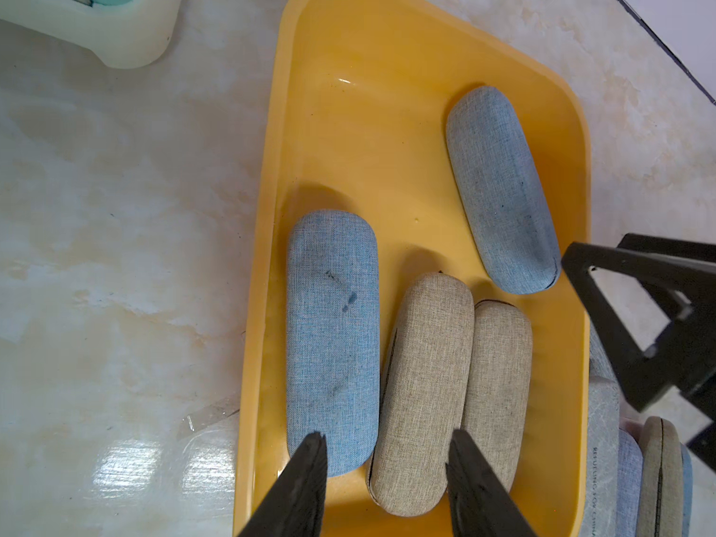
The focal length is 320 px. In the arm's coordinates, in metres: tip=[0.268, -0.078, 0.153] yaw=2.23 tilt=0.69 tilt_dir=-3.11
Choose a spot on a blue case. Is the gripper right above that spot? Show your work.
Blue case: at (333, 257)
Spot straight below the gripper: (306, 378)
Offset right in the picture: about 0.015 m
Offset up in the picture: about 0.068 m
Picture right, in the arm's axes = (cos(yaw), sin(yaw)) = (cos(2.23), sin(2.23)) = (-0.612, 0.790)
Picture up, in the arm's axes = (-sin(yaw), cos(yaw)) = (-0.790, -0.612)
Move = offset right * picture right + offset up * picture up = 0.015 * (-0.612, 0.790) + 0.068 * (-0.790, -0.612) = (-0.063, -0.030) m
New position = tip + move = (0.268, -0.078) + (-0.063, -0.030) = (0.205, -0.108) m
Length of the move = sqrt((-0.063)^2 + (-0.030)^2) = 0.070 m
Lined up (within 0.02 m)? 0.070 >= 0.02, so no
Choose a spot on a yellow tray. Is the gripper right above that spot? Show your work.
Yellow tray: at (377, 66)
Spot straight below the gripper: (306, 378)
Offset right in the picture: about 0.052 m
Offset up in the picture: about 0.204 m
Picture right, in the arm's axes = (cos(yaw), sin(yaw)) = (cos(2.23), sin(2.23)) = (-0.612, 0.790)
Picture up, in the arm's axes = (-sin(yaw), cos(yaw)) = (-0.790, -0.612)
Move = offset right * picture right + offset up * picture up = 0.052 * (-0.612, 0.790) + 0.204 * (-0.790, -0.612) = (-0.193, -0.084) m
New position = tip + move = (0.268, -0.078) + (-0.193, -0.084) = (0.075, -0.162) m
Length of the move = sqrt((-0.193)^2 + (-0.084)^2) = 0.210 m
Lined up (within 0.02 m)? 0.210 >= 0.02, so no
